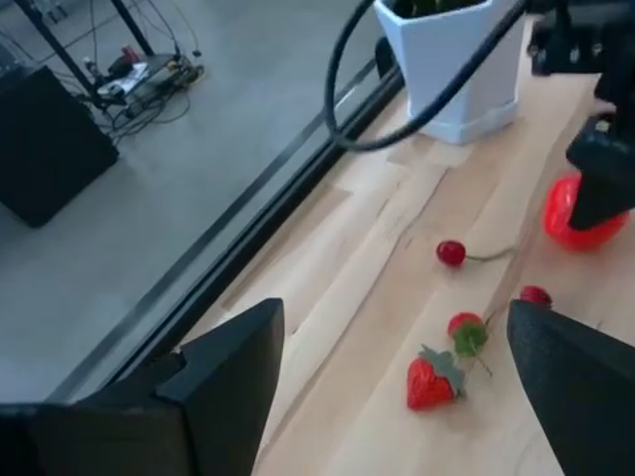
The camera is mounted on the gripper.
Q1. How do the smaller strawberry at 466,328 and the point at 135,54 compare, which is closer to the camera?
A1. The smaller strawberry at 466,328.

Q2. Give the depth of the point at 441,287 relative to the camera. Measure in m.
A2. 0.347 m.

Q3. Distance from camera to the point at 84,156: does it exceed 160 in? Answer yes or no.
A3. No.

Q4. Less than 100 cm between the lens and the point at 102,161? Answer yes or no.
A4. No.

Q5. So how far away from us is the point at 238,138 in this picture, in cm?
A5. 240.7 cm.

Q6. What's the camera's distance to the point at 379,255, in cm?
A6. 39.2 cm.

